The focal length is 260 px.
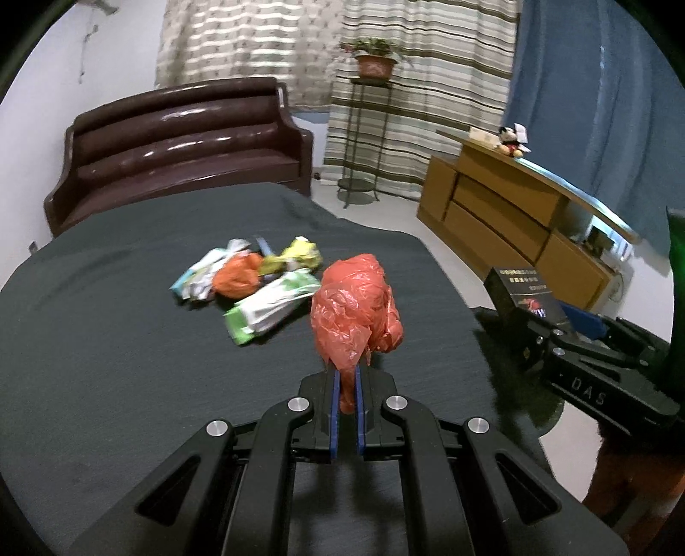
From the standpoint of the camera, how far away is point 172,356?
16.7 cm

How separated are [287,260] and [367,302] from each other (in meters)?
0.122

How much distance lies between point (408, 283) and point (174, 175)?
1.654 meters

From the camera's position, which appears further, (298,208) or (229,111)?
(229,111)

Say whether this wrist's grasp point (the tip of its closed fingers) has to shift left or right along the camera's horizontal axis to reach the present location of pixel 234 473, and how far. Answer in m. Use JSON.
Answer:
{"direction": "left", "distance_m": 0.031}

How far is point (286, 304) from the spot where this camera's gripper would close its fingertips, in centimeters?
8.9

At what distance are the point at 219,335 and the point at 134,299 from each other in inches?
4.60

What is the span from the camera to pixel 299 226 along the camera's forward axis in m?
0.379

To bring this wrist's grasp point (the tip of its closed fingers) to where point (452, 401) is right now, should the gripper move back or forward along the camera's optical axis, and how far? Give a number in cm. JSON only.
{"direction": "forward", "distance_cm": 3.5}

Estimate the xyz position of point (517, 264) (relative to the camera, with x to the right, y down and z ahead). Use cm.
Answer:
(78.3, -10.7, 102.2)

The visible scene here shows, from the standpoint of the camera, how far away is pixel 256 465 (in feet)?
0.161

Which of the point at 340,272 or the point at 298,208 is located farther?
the point at 298,208

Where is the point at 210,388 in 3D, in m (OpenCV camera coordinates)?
(-0.094, 0.070, 0.154)

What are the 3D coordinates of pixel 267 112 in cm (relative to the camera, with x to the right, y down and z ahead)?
(-61.9, -135.3, 162.9)

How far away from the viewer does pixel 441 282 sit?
27.9 centimetres

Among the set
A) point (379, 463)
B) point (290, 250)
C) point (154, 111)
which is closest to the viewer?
point (379, 463)

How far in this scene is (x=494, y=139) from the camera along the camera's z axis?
43.55 inches

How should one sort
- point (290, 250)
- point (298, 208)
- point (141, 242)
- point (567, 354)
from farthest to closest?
1. point (298, 208)
2. point (141, 242)
3. point (290, 250)
4. point (567, 354)

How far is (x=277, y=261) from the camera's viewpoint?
0.214 metres

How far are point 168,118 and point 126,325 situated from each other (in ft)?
6.430

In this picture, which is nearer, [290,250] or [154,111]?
[290,250]

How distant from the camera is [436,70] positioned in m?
1.312

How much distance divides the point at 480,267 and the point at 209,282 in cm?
136.2

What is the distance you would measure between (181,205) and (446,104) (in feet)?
6.123

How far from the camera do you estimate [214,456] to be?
0.166 ft

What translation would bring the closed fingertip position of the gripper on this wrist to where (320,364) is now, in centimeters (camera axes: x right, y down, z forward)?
(-2.0, 2.1, 5.5)

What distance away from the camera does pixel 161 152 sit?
4.253 ft
